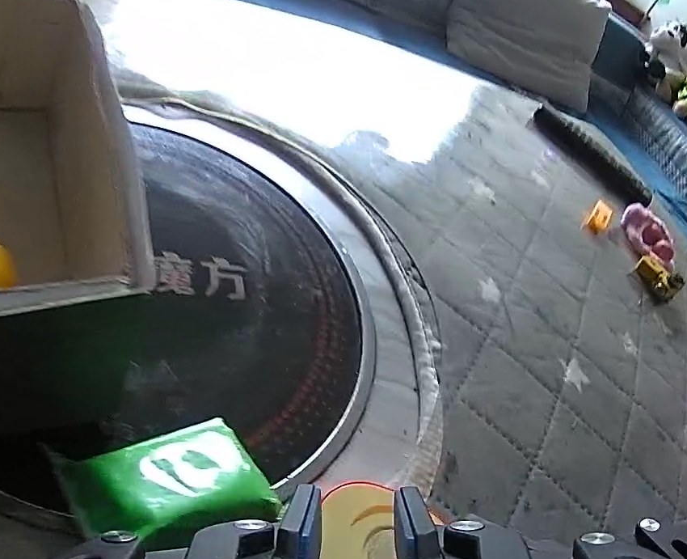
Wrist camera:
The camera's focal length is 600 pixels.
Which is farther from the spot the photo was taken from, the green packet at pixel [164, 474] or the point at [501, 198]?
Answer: point at [501, 198]
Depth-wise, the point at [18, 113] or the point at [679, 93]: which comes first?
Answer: point at [18, 113]
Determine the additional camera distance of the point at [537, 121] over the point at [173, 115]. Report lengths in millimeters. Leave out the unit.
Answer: 275
